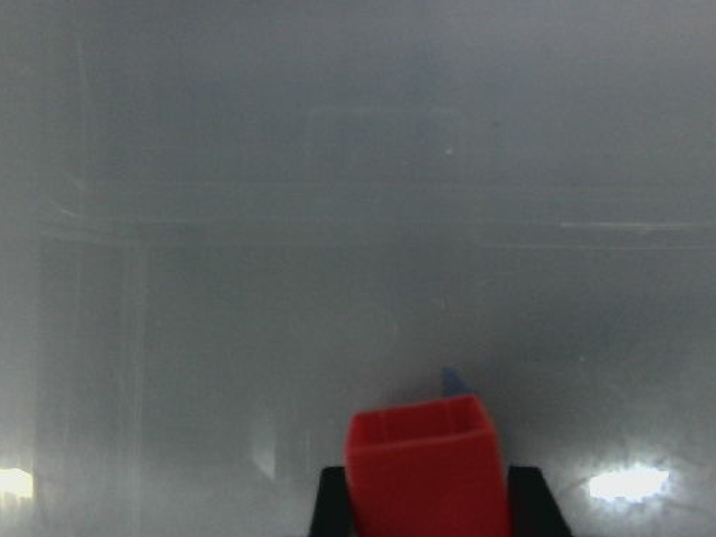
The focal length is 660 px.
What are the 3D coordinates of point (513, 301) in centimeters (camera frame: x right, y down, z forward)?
(4.0, 0.8, 16.8)

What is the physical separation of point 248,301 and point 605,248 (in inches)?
3.63

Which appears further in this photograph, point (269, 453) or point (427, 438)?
point (269, 453)

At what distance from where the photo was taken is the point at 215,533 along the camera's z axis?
17.5 cm

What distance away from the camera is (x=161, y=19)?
0.556 ft

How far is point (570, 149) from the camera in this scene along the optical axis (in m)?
0.166

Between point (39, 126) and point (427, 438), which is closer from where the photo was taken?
point (427, 438)

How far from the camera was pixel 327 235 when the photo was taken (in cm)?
17.0

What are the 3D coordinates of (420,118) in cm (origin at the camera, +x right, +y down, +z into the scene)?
(1.6, -3.8, 16.7)

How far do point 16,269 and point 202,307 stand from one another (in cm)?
4.9

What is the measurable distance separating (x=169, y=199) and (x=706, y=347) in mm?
143

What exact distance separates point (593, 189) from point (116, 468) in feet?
0.467

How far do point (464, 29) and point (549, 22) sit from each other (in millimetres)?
21

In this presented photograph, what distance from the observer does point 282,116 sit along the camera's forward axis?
16.9 cm

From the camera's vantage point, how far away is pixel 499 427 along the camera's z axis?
17.0cm

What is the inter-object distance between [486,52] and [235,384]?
106 millimetres

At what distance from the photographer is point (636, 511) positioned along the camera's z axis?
169 millimetres

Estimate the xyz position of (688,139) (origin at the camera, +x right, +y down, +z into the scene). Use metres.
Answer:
(0.084, -0.033, 0.164)

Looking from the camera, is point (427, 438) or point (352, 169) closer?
point (427, 438)

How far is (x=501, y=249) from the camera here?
168 mm

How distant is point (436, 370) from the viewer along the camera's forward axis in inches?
6.69
